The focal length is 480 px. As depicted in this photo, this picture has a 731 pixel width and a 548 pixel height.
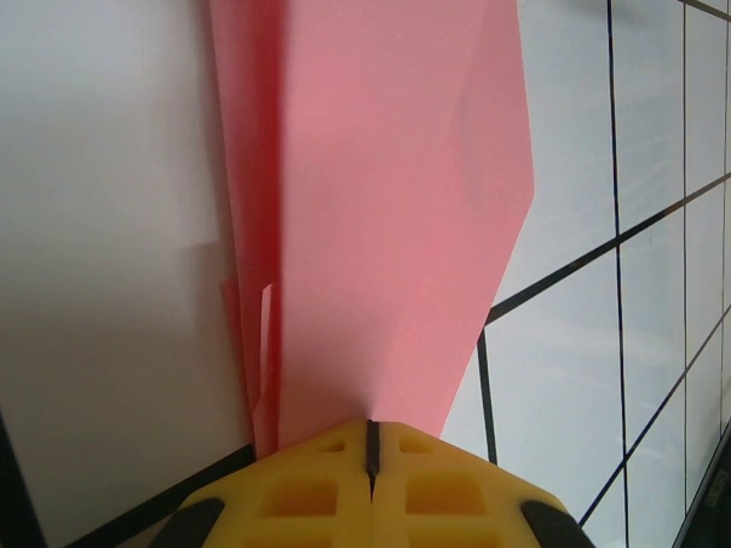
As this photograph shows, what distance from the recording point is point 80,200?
0.200ft

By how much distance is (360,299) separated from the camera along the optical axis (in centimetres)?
8.9

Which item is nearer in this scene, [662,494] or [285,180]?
[285,180]

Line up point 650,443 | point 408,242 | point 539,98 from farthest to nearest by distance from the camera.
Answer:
point 650,443
point 539,98
point 408,242

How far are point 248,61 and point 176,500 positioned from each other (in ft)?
0.220

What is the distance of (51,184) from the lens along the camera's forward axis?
0.192 feet

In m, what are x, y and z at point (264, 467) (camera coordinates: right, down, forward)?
(-0.015, 0.029, 0.073)

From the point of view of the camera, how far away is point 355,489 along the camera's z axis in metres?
0.066

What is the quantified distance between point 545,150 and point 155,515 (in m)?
0.136

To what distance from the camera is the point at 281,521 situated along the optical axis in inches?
2.32

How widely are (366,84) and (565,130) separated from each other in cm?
9.7

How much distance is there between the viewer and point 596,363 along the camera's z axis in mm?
183

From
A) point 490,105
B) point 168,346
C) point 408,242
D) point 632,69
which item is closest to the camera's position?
point 168,346

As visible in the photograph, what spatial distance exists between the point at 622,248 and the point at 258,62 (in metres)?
0.176

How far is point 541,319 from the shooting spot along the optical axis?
150 millimetres

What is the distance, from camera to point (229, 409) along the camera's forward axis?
78 mm

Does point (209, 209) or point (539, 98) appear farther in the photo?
point (539, 98)

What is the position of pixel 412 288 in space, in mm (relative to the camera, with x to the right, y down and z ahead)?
(10, 3, 100)

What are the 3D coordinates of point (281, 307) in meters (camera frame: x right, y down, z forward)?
(-0.014, 0.005, 0.077)

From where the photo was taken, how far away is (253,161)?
2.84 inches

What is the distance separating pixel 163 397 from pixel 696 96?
0.308 m

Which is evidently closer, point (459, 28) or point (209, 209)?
point (209, 209)
